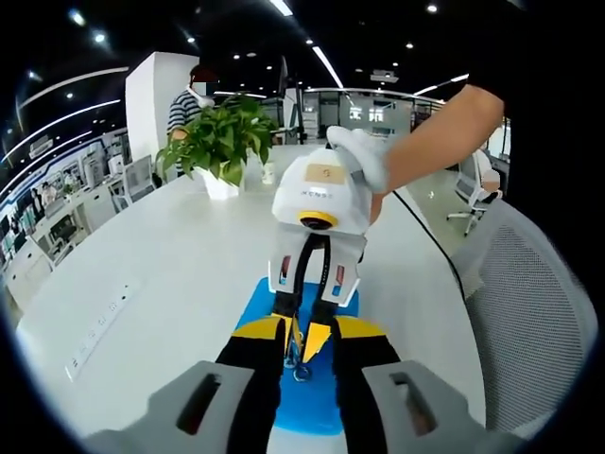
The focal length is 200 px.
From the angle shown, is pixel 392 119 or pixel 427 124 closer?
pixel 427 124

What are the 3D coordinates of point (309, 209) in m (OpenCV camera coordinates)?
(0.003, -0.011, 0.124)

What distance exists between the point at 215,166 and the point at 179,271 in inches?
11.63

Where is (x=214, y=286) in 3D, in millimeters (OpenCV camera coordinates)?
(-151, 97, 296)

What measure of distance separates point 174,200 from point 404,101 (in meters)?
6.273

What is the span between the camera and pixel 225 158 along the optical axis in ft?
1.669

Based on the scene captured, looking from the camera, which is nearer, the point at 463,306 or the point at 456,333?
the point at 456,333

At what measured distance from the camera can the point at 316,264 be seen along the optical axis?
34.1 centimetres

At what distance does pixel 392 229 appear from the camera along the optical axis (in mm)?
422

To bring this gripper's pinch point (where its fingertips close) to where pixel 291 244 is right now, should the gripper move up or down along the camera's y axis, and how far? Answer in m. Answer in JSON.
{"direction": "up", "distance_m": 0.043}

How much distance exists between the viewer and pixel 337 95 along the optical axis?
16.277ft

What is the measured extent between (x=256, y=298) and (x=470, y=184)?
210.6 cm

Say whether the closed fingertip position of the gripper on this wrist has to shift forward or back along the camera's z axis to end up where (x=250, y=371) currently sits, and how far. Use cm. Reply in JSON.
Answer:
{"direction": "back", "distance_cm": 6.0}

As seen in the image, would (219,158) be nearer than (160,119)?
Yes

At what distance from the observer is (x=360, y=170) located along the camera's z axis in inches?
5.06

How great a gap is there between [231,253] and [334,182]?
0.313m

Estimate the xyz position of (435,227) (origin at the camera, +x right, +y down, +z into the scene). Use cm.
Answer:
(137.6, -0.1, 179.1)

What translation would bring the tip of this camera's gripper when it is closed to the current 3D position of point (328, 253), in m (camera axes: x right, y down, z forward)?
(0.017, -0.035, 0.062)

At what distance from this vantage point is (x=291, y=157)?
45.03 inches

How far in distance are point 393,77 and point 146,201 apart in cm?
603.2

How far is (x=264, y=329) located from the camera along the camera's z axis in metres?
0.091

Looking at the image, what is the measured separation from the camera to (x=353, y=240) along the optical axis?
173 mm

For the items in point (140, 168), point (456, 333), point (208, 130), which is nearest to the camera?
point (456, 333)

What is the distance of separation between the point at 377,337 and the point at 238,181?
0.531 meters

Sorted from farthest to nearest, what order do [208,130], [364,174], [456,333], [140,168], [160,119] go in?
[160,119], [140,168], [208,130], [456,333], [364,174]

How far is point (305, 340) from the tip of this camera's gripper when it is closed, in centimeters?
6.2

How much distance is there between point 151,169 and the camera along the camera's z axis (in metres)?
1.863
